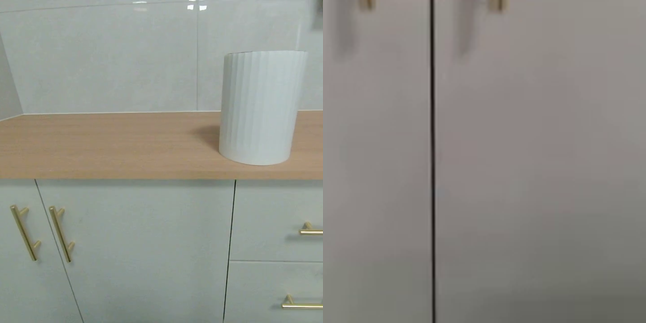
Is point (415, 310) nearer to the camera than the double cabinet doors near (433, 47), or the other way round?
The double cabinet doors near (433, 47).

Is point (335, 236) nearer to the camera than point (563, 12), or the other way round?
Point (563, 12).

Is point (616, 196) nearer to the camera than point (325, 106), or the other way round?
Point (325, 106).

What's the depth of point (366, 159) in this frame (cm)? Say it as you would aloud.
Fifty centimetres.

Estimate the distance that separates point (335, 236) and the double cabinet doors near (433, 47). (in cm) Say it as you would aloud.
Twenty centimetres.

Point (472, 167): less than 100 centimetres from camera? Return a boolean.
True

